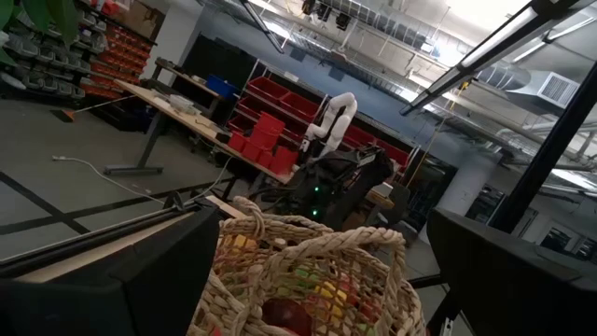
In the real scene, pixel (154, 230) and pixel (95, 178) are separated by 225.6 cm, point to point.
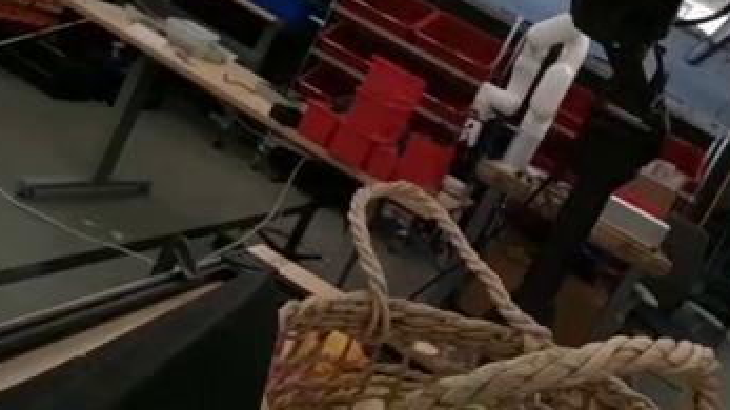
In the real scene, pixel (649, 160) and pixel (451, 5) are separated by 297.8 cm, point to point.
